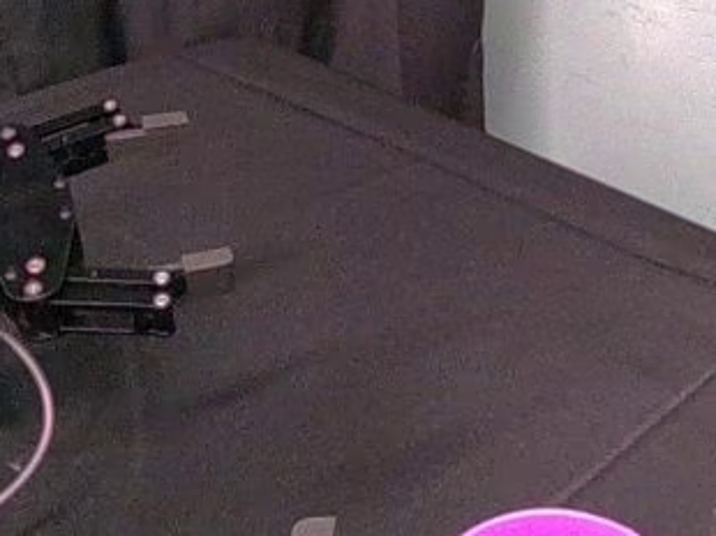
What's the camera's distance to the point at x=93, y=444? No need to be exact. 17 in
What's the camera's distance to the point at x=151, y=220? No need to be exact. 23 in
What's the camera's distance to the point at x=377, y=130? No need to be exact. 26 in
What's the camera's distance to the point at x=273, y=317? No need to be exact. 19 in
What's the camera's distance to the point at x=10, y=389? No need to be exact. 18 in
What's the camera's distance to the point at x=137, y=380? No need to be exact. 18 in
